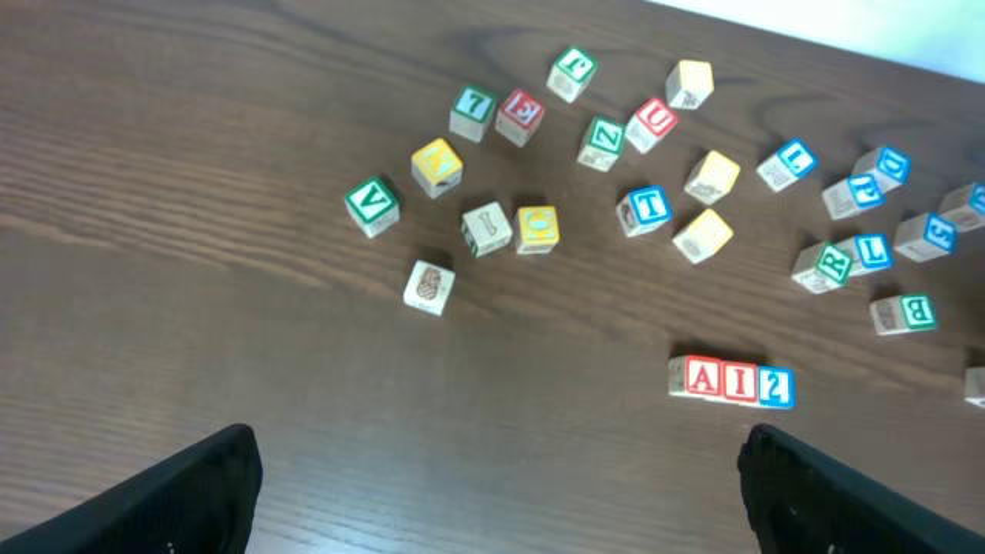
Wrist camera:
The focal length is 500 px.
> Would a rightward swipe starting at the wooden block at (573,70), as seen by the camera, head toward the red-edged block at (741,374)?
yes
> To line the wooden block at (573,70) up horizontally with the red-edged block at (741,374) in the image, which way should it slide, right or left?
right
